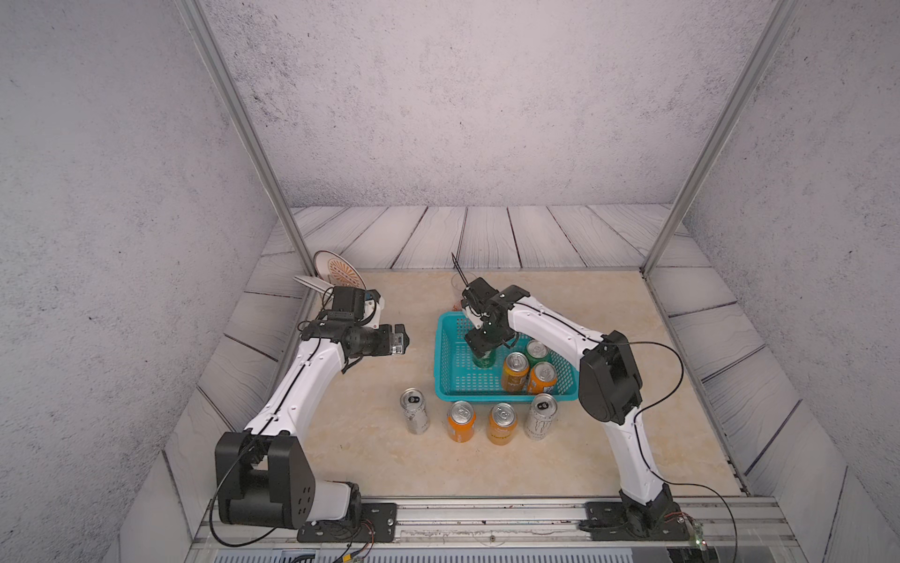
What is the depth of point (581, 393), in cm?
58.4
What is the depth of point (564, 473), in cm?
81.4
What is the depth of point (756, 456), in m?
0.818
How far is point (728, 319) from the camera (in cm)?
91.2
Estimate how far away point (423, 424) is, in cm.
83.6
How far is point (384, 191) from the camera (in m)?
1.038
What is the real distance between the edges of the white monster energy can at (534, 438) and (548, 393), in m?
0.128
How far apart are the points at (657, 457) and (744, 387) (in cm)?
27.3
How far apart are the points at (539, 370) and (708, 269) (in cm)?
56.1
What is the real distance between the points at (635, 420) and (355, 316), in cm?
52.8
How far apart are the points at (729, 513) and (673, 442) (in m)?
0.167
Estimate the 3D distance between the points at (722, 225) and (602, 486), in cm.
72.2
